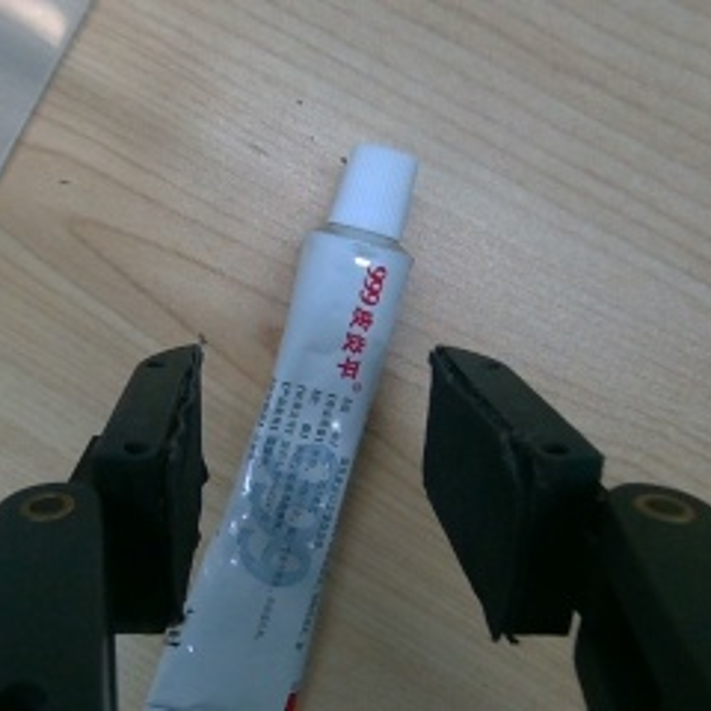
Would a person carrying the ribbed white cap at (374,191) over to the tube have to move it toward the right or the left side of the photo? left
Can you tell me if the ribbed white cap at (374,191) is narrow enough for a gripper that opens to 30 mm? yes
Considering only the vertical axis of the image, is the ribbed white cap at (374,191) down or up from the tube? up
